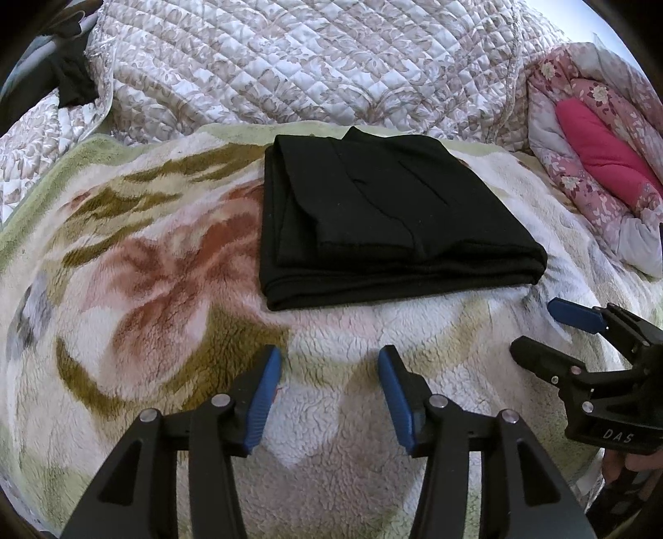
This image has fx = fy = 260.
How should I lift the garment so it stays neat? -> Support it from underneath, keeping the folds together.
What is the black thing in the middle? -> It is a neatly folded piece of black cloth, likely a garment.
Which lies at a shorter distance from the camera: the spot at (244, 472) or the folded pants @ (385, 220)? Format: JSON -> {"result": "spot at (244, 472)"}
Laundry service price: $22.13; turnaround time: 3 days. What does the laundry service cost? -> $22.13
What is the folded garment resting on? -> The folded garment is on a fuzzy blanket with a floral pattern.
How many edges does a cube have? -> 12 edges
